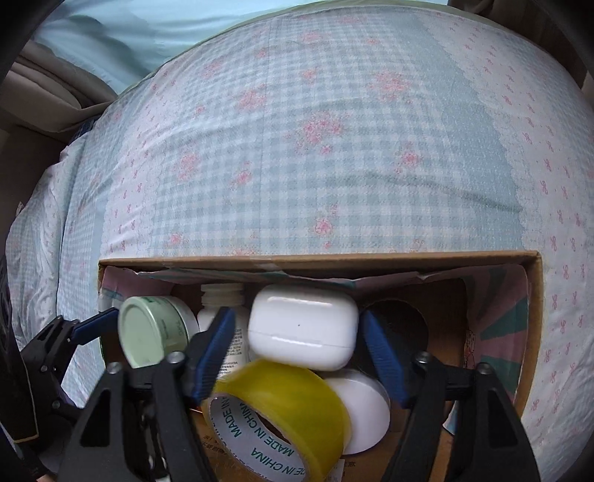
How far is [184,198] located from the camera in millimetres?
244

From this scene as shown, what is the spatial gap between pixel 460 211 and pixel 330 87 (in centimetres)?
18.9

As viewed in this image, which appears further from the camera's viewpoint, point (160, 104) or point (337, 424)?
point (160, 104)

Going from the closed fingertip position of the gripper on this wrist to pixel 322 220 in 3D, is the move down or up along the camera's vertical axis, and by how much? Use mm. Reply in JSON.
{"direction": "up", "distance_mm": 65}

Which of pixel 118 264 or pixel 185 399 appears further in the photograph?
pixel 118 264

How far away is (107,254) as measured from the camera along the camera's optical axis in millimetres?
294

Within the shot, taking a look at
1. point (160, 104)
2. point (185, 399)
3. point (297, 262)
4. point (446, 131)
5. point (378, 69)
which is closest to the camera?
point (185, 399)

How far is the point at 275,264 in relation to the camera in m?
0.099

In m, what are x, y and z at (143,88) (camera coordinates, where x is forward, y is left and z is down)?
(0.350, 0.379, -0.410)

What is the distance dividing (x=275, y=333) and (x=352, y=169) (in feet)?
0.504

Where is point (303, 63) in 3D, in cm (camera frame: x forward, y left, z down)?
(22.0, -0.9, -25.0)

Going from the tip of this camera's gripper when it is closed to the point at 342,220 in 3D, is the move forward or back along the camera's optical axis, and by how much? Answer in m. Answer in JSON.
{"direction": "forward", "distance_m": 0.058}

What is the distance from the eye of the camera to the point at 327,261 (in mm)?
90

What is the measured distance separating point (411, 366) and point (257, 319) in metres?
0.070

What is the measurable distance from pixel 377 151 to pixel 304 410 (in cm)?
20.6

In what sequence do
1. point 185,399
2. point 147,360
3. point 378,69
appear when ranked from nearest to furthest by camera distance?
point 185,399 → point 147,360 → point 378,69

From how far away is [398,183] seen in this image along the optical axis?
0.573ft

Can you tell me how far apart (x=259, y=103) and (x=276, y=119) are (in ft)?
0.139

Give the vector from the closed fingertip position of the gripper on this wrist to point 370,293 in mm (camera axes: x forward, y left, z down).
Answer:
(25, -51, -9)

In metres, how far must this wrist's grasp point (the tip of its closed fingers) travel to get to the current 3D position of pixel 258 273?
0.037

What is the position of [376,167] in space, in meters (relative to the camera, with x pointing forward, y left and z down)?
(0.181, -0.070, -0.076)

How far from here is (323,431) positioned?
9.3 centimetres

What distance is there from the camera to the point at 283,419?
8.8cm

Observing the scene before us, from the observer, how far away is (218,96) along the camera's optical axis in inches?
10.08

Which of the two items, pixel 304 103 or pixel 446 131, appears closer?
pixel 446 131

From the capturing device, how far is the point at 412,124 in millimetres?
174

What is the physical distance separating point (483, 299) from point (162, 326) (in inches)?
9.07
